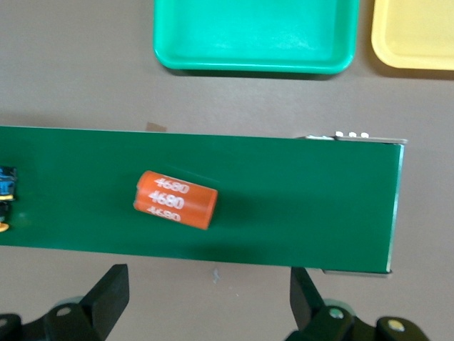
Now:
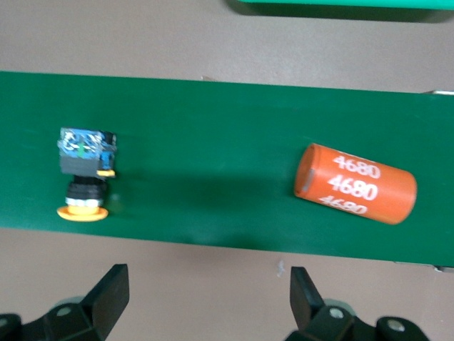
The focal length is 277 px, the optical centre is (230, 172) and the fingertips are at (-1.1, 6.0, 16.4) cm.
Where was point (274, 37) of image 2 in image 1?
[201, 92]
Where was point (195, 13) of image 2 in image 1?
[140, 75]
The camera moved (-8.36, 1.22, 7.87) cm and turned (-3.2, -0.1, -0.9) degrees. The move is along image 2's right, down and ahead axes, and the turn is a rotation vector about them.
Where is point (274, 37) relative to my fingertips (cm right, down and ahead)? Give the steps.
Match in image 1: (201, 92)
Lens distortion: small
With the camera's turn undone = (201, 92) rotated by (3.2, 0.1, 0.9) degrees = (202, 75)
Shift in x = 202 − 274 = -72 px
Pixels from centre = 202 − 230 = -28 px
Depth = (focal length × move right − pixels from centre × move ahead) ÷ shift = (277 × (-8.36) − (-28) × 7.87) ÷ (-72) = (-2315.72 − (-220.36)) ÷ (-72) = -2095.36 ÷ (-72) = 29.1 cm
Right of the camera = (x − centre x) × depth ÷ focal length = (274 − 230) × 29.1 ÷ 277 = 4.6 cm
Down from the camera = (y − centre y) × depth ÷ focal length = (37 − 172) × 29.1 ÷ 277 = -14.2 cm
Offset = (right, down, depth) − fingertips = (4.6, -14.2, 29.1) − (-1.1, 6.0, 16.4) = (5.7, -20.2, 12.7) cm
Would the fingertips close on that exact spot? no
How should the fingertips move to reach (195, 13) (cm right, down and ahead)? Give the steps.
Match in image 1: (140, 75)
Lens distortion: small
With the camera's turn undone = (140, 75) rotated by (3.2, 0.1, 0.9) degrees = (140, 56)
Shift in x = 140 − 195 = -55 px
Pixels from centre = 140 − 230 = -90 px
Depth = (focal length × move right − pixels from centre × move ahead) ÷ shift = (277 × (-8.36) − (-90) × 7.87) ÷ (-55) = (-2315.72 − (-708.3)) ÷ (-55) = -1607.42 ÷ (-55) = 29.2 cm
Right of the camera = (x − centre x) × depth ÷ focal length = (195 − 230) × 29.2 ÷ 277 = -3.7 cm
Down from the camera = (y − centre y) × depth ÷ focal length = (13 − 172) × 29.2 ÷ 277 = -16.8 cm
Offset = (right, down, depth) − fingertips = (-3.7, -16.8, 29.2) − (-1.1, 6.0, 16.4) = (-2.6, -22.8, 12.8) cm
Would the fingertips close on that exact spot? no
